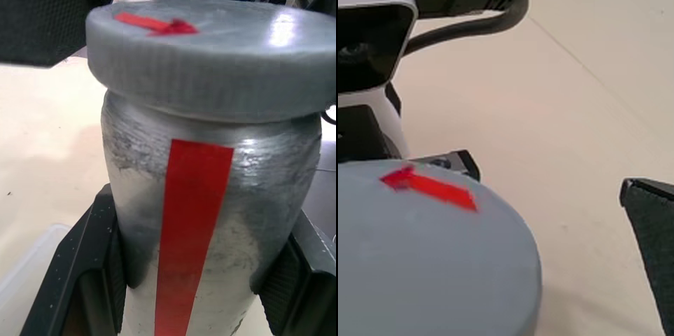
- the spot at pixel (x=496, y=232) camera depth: 3 inches
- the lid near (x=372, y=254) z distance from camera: 3 inches
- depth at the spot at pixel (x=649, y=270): 4 inches
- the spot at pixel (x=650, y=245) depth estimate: 4 inches
